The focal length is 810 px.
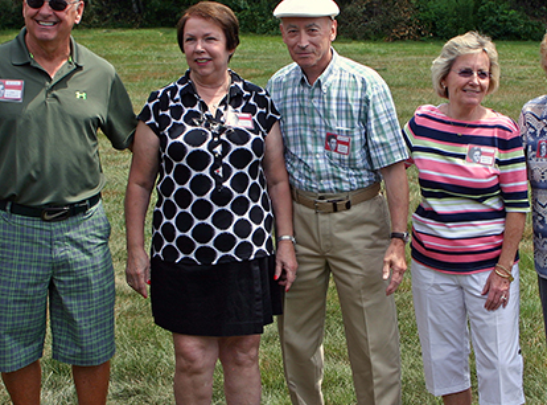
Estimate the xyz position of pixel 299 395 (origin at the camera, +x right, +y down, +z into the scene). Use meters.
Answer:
(0.12, 0.86, 3.60)

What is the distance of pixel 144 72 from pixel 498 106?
718 centimetres

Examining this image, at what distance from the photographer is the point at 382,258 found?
3.37m

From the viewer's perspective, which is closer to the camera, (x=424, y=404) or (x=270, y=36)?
(x=424, y=404)

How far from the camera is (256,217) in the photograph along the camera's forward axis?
3.22m

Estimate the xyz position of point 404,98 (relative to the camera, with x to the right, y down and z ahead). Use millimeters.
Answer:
(2135, -1684, 13027)

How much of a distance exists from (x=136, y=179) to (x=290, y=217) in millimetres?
644

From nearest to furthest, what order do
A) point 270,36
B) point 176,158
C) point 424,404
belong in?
point 176,158
point 424,404
point 270,36

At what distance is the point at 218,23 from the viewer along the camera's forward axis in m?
3.16

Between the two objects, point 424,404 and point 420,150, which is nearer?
point 420,150

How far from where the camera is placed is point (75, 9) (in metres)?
3.34

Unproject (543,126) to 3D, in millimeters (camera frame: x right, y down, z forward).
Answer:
(1081, -304, 3187)

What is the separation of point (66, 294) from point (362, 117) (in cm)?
142

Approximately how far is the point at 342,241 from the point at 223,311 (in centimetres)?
56

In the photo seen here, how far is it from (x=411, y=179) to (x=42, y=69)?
571cm

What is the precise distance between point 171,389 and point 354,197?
1594mm

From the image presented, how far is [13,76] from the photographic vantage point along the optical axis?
10.5ft

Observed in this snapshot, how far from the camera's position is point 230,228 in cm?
317

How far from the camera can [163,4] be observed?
29.2 meters

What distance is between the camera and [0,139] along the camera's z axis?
3192 mm

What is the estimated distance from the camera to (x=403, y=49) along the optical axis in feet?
70.5

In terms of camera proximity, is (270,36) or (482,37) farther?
(270,36)

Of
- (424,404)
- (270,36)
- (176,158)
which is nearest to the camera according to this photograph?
(176,158)
